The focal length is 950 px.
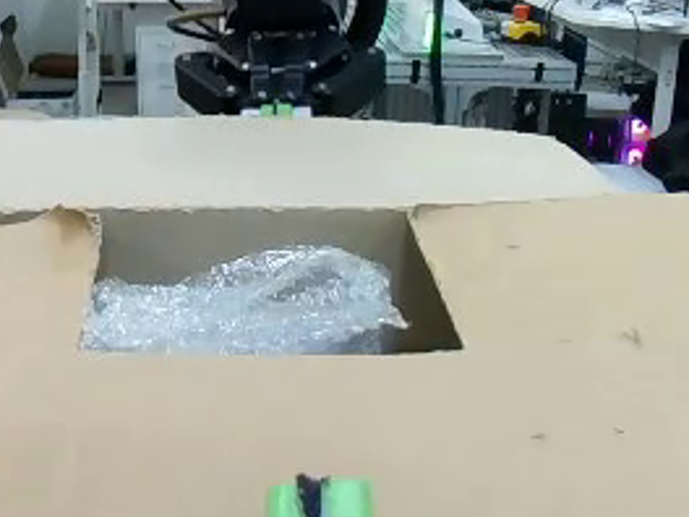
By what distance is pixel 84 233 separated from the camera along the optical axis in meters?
0.323

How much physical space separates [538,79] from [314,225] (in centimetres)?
200.3

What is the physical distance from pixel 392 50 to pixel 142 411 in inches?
84.48

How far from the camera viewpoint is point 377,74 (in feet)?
1.789

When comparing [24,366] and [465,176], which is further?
[465,176]

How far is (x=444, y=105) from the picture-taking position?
229.5 centimetres

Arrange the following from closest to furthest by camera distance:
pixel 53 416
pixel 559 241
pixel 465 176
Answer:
pixel 53 416, pixel 559 241, pixel 465 176

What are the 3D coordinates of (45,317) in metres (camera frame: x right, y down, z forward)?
(-0.086, 0.017, 0.261)

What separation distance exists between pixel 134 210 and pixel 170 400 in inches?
5.97

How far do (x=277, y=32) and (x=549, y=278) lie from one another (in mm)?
309

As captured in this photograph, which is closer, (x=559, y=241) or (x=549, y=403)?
(x=549, y=403)

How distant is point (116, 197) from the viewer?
0.359 metres

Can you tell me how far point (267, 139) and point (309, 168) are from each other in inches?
1.79

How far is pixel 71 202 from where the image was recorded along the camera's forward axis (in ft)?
1.139

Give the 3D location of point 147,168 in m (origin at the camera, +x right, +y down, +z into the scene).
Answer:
(-0.083, -0.038, 0.394)

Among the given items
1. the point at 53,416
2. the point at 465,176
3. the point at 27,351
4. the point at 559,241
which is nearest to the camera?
the point at 53,416

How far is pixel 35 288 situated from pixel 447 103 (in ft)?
7.155

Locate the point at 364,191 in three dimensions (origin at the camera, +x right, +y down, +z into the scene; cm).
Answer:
(0.8, -2.7, 37.9)

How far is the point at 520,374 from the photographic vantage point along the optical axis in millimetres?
221

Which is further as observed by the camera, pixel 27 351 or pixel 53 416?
pixel 27 351

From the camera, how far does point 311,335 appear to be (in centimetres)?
27.6

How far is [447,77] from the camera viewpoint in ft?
7.316

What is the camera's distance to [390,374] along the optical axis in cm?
22.0
